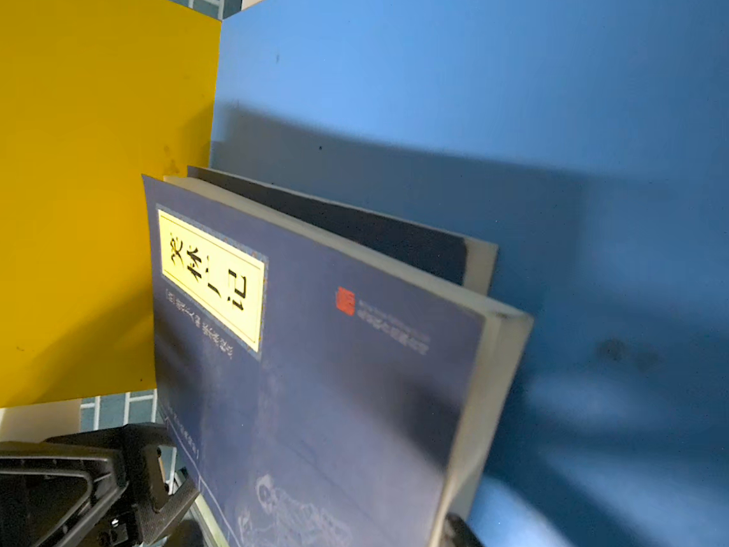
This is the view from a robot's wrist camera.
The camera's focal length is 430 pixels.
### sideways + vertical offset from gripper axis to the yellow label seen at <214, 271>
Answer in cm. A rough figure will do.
To center the yellow label seen at <214, 271> on the tool axis, the gripper moves 3 cm to the left and 2 cm up.

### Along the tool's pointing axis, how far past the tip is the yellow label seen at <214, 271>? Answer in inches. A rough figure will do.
The yellow label seen at <214, 271> is 3 in ahead.

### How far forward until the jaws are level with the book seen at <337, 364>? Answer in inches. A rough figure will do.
1 in forward.

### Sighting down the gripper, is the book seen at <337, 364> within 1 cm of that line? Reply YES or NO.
NO.

